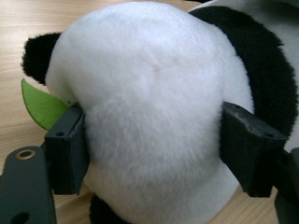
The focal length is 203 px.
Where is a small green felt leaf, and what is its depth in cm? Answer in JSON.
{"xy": [41, 106], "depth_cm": 10.6}
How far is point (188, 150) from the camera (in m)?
0.084
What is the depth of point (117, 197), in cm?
9.4
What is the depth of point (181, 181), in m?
0.080
